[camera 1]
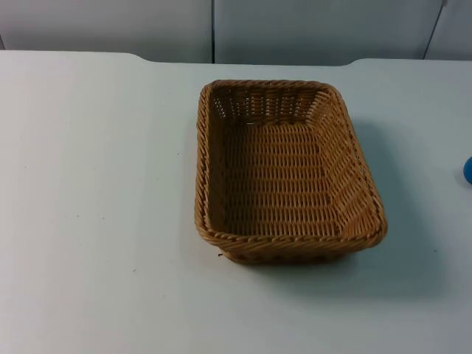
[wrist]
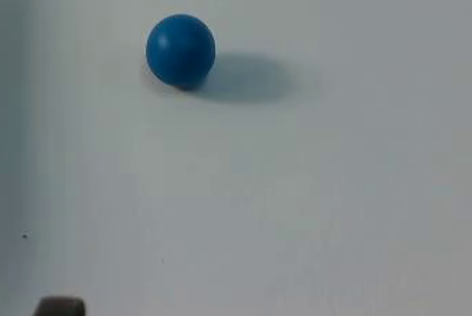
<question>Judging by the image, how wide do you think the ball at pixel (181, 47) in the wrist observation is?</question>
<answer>My estimate is 1.7 in.</answer>
